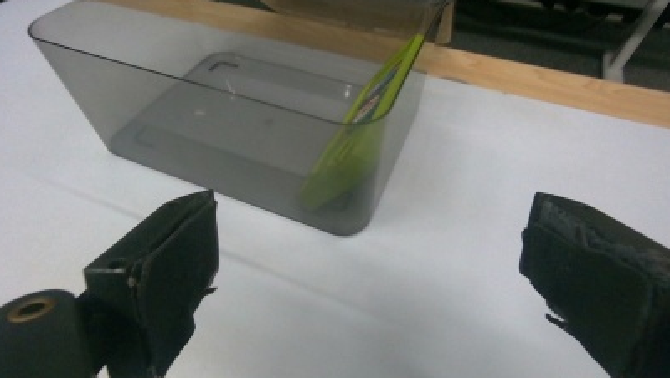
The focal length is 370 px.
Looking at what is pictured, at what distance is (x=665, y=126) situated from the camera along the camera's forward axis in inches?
13.84

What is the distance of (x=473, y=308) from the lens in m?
0.214

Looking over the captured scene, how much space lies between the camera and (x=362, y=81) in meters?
0.355

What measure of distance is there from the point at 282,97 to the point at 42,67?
9.92 inches

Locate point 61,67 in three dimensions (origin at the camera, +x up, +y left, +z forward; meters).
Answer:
(0.076, 0.171, 0.225)

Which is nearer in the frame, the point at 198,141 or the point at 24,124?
the point at 198,141

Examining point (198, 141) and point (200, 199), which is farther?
point (198, 141)

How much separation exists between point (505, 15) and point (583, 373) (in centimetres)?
195.6

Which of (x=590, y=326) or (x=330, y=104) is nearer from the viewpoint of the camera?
(x=590, y=326)

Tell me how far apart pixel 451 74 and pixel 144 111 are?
0.311m

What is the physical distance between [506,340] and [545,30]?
194.1 centimetres

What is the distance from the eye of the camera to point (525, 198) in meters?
0.268

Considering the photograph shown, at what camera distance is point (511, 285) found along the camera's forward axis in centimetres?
22.4

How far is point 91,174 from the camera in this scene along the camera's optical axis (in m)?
0.276

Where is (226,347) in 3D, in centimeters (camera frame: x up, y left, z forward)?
(-8.7, 5.9, 19.9)

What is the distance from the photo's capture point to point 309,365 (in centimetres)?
19.3

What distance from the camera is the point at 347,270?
22.9 centimetres

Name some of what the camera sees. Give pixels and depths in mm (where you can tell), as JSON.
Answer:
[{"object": "pack", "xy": [371, 101]}, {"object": "bin", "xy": [188, 117], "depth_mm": 210}]
